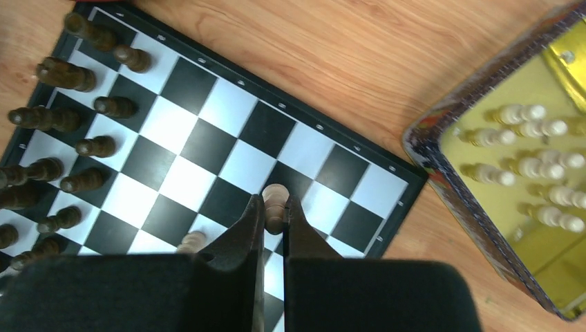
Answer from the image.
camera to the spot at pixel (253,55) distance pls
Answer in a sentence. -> From the lens, the spot at pixel (253,55) is about 22.6 centimetres away.
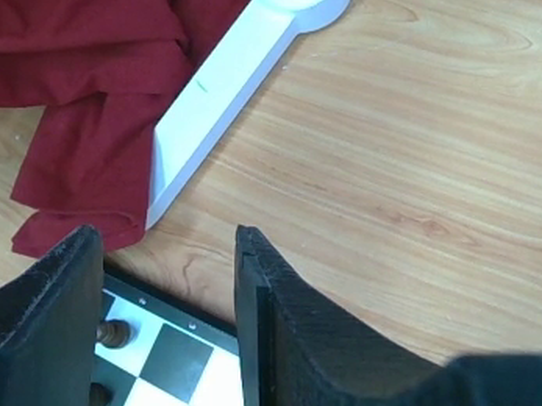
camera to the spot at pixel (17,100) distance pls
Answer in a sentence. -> From the lens, the spot at pixel (17,100) is about 37.2 centimetres away.
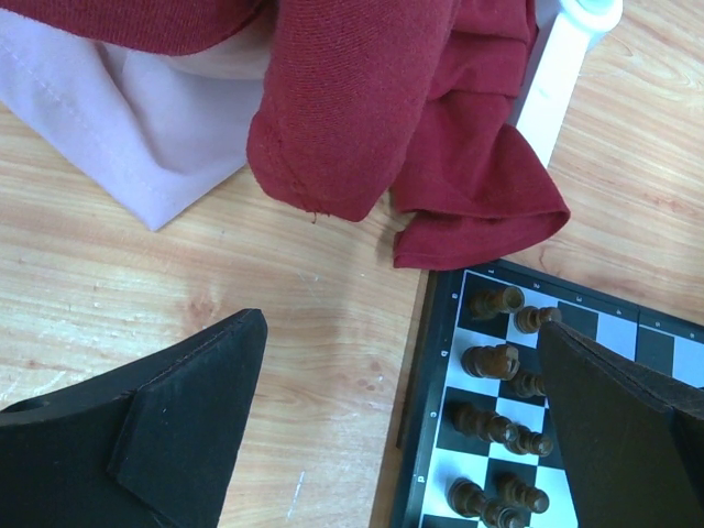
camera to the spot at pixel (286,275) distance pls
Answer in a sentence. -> From the lens, the spot at pixel (286,275) is about 25.0 centimetres away.
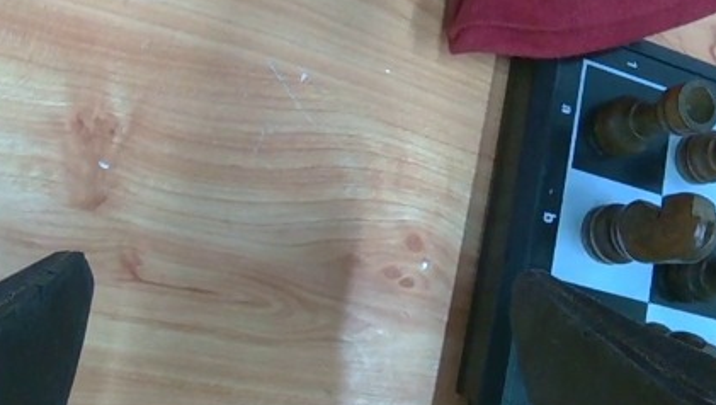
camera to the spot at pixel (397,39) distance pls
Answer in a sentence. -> From the lens, the spot at pixel (397,39) is about 21.4 centimetres away.
